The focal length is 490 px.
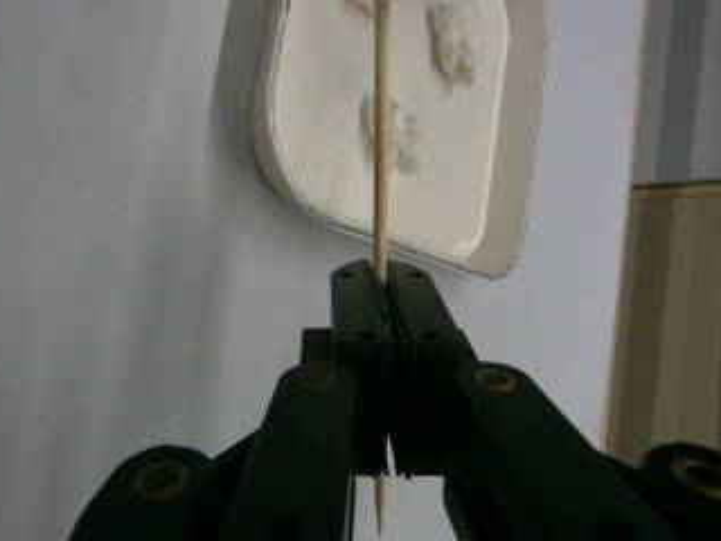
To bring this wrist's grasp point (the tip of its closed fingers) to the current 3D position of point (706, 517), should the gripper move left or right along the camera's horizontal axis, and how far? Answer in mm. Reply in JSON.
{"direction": "right", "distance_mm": 32}

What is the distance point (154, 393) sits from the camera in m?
0.12

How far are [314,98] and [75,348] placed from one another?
9.8cm

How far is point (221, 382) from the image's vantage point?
0.438 feet

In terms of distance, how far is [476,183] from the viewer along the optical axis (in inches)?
8.97

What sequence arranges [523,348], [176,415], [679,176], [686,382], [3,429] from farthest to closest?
[679,176] > [686,382] > [523,348] > [176,415] > [3,429]

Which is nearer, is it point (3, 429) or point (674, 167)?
point (3, 429)

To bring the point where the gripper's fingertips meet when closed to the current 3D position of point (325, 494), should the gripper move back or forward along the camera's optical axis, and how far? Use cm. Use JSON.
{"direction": "back", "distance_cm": 6.2}

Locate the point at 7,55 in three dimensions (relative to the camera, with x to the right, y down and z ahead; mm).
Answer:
(-70, -43, 93)

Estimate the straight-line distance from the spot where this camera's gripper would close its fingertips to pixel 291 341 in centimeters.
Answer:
4.9

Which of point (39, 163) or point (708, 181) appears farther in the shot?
point (708, 181)

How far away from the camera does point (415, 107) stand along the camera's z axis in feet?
0.63

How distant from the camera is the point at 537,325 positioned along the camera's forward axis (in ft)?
0.96

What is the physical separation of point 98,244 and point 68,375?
0.097 ft

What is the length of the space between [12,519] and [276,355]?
2.88 inches

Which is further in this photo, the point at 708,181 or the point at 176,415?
the point at 708,181

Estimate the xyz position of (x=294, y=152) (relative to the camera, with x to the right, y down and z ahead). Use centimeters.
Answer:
(-2.0, -3.6, 14.7)

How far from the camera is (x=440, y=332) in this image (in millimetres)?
80

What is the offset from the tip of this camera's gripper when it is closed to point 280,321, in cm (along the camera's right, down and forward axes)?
(-2.7, 0.9, 3.6)

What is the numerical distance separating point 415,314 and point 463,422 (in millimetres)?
22

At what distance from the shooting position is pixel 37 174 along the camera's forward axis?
0.10 meters

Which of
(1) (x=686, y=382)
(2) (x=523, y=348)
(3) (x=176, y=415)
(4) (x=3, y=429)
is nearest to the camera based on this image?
(4) (x=3, y=429)

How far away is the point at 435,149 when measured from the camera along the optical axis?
20.3 cm

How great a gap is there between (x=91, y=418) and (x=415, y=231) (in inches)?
5.09

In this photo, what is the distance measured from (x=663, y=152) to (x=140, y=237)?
1246mm

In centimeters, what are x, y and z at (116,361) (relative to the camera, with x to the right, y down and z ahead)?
(-5.7, 2.1, 11.2)

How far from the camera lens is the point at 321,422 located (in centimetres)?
6.1
